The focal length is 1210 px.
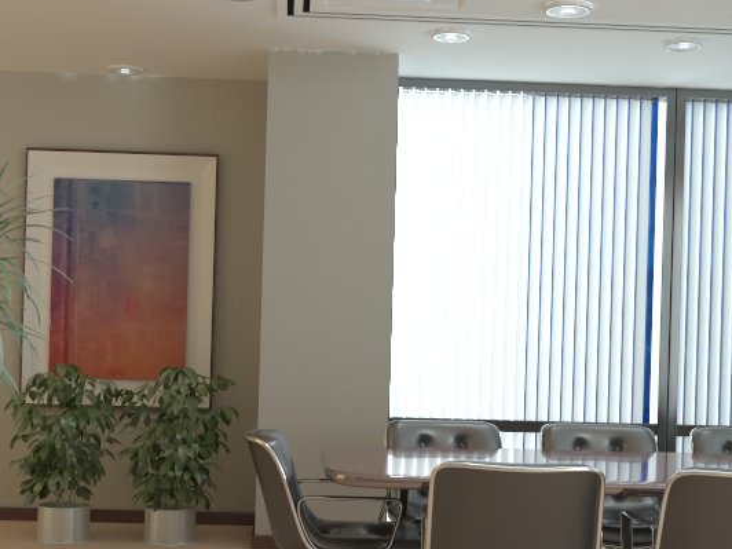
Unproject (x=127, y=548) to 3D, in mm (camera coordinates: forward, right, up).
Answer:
(7169, -1431, -1641)

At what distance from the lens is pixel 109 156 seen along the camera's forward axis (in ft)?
26.9

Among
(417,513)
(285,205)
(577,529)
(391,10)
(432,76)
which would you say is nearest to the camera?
(577,529)

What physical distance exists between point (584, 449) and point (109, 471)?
3298 mm

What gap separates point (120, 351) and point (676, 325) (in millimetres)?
3748

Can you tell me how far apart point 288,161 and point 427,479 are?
305 centimetres

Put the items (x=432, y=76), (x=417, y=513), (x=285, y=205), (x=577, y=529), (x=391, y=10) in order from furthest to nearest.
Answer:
(x=432, y=76) > (x=285, y=205) > (x=391, y=10) > (x=417, y=513) > (x=577, y=529)

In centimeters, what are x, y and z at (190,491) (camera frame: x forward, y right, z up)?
(730, -107, -132)

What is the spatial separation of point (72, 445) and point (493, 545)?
3513 mm

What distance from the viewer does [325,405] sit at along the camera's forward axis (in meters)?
7.35

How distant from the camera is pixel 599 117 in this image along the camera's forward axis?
8.33 m

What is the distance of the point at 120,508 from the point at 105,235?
185 centimetres

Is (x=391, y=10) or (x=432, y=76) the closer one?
(x=391, y=10)

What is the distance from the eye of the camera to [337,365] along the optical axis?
737 centimetres

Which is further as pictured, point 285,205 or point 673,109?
point 673,109

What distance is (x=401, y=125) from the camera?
828 centimetres

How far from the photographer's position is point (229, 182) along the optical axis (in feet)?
27.3

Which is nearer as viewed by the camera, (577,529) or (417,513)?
(577,529)

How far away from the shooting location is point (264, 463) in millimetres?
5250

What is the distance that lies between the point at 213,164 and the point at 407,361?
187cm

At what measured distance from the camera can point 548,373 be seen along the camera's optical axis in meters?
8.23

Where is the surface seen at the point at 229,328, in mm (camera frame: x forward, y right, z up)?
(8259, -935, -368)

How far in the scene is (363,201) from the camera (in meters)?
7.43
